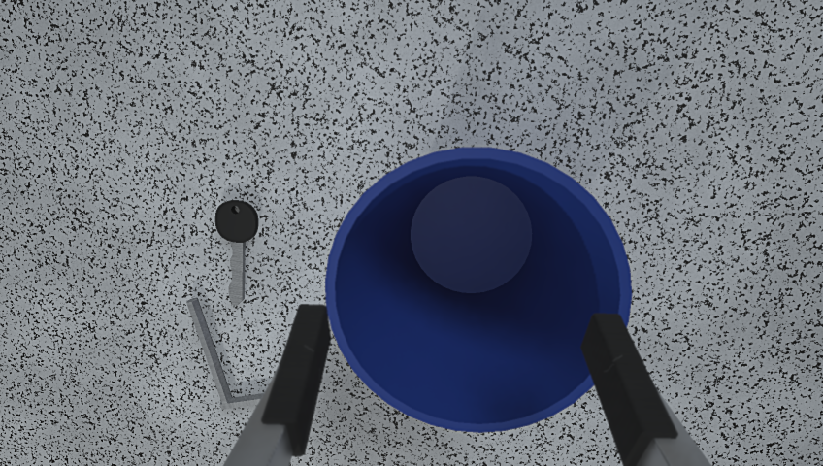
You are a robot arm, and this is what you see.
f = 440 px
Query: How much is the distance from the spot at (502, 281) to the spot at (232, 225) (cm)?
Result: around 13.1 centimetres
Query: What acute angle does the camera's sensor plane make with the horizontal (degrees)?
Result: around 15°
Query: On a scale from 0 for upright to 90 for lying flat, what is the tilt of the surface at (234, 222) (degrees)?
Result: around 90°
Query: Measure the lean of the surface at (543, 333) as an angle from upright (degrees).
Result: around 10°
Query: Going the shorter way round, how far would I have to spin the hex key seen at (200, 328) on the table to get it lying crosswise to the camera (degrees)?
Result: around 77°
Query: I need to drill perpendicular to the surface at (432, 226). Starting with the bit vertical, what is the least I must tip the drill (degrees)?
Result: around 0°
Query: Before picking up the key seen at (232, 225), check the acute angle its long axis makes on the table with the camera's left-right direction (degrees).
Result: around 84°
